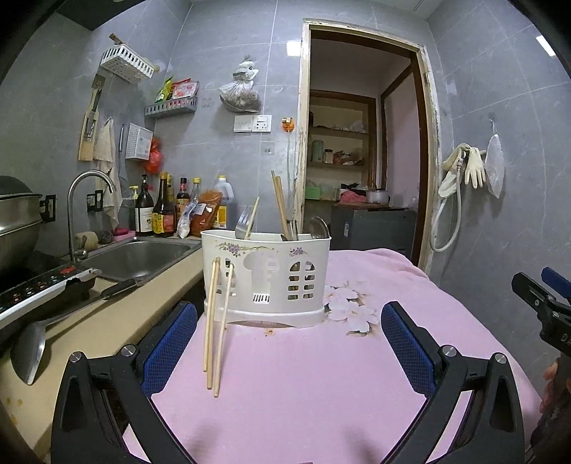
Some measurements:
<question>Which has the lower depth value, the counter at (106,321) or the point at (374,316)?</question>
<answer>the counter at (106,321)</answer>
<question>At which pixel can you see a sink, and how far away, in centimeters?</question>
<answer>(139,257), 72 centimeters</answer>
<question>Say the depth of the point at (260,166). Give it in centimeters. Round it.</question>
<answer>approximately 94 centimeters</answer>
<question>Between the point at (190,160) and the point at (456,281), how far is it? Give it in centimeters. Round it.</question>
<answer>approximately 146 centimeters</answer>
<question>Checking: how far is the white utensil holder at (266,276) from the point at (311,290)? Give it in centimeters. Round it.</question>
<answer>approximately 7 centimeters</answer>
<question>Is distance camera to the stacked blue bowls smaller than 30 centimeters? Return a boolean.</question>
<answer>no stacked blue bowls in this image</answer>
